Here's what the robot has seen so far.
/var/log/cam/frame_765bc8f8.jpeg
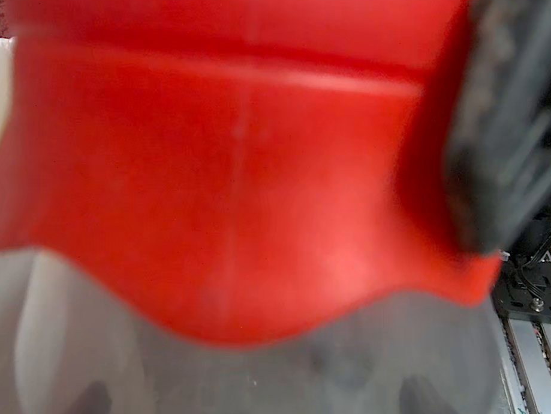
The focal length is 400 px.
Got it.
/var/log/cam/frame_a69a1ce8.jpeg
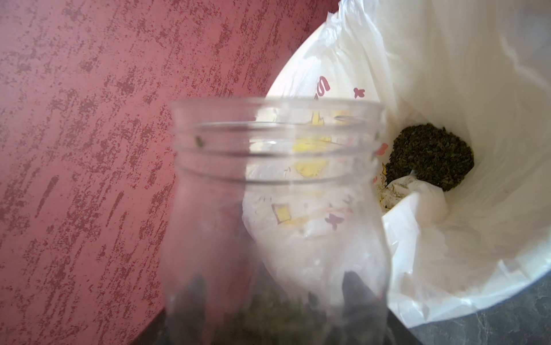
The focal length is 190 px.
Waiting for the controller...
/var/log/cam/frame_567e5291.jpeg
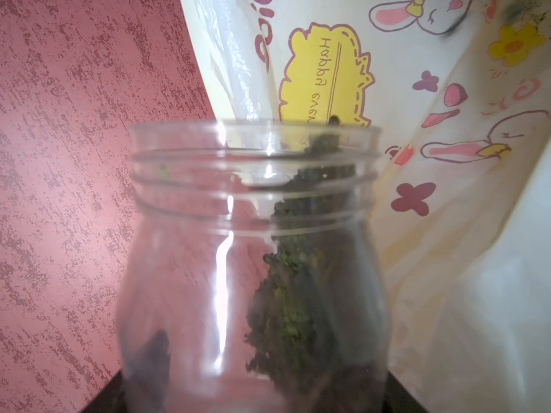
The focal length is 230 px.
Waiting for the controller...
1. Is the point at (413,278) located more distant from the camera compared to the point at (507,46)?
Nope
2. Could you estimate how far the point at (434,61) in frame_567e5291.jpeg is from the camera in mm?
177
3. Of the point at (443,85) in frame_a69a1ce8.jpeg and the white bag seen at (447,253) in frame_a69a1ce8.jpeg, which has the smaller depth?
white bag seen at (447,253) in frame_a69a1ce8.jpeg
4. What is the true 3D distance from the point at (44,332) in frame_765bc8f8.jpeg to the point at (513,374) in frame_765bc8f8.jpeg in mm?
443
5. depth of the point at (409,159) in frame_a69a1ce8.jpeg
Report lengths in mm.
329
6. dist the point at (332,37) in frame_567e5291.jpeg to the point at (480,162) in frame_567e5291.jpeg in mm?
127
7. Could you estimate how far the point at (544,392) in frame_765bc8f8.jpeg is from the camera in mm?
392
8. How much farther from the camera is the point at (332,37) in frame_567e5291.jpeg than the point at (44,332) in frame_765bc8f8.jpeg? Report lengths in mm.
118
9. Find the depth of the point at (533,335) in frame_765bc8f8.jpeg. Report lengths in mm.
434
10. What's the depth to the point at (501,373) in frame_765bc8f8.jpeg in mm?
405
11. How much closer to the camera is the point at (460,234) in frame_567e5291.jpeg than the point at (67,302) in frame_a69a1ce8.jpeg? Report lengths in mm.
211
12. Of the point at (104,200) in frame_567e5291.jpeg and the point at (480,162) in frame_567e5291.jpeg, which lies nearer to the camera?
point at (480,162) in frame_567e5291.jpeg
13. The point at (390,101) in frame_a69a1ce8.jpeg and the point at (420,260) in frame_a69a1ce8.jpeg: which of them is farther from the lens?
point at (390,101) in frame_a69a1ce8.jpeg
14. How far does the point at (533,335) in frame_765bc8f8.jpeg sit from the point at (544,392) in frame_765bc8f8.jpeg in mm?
58
